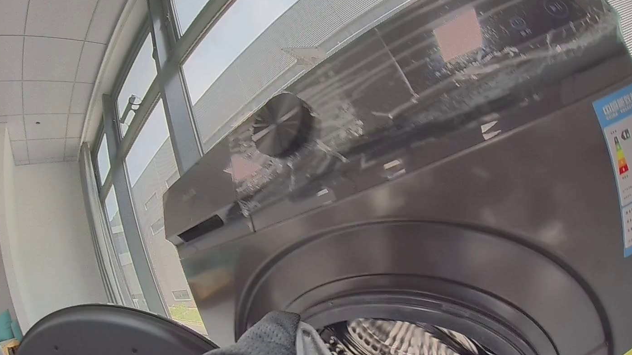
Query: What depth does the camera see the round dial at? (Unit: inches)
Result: Its depth is about 7.8 inches.
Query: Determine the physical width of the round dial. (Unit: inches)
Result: Somewhere near 2.4 inches.
